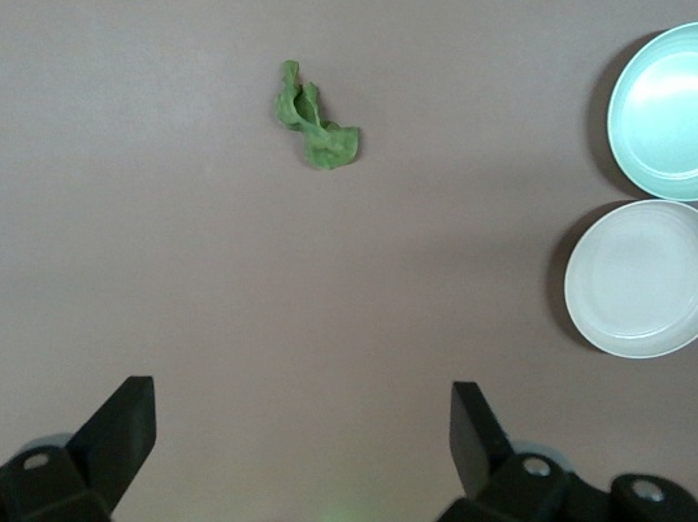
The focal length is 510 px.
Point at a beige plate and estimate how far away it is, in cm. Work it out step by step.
Location: (646, 278)
Edges: (647, 200), (647, 357)
Span in pixels = 357 - 200 = 157 px
Physical span ≈ 19.6 cm
Distance = focal length · physical span / span in pixels = 510 · 19.6 / 157 = 63.7 cm
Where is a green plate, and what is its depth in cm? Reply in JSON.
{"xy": [684, 109], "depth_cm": 57.6}
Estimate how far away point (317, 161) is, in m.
0.578
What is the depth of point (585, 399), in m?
0.649
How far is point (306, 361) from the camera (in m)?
0.641
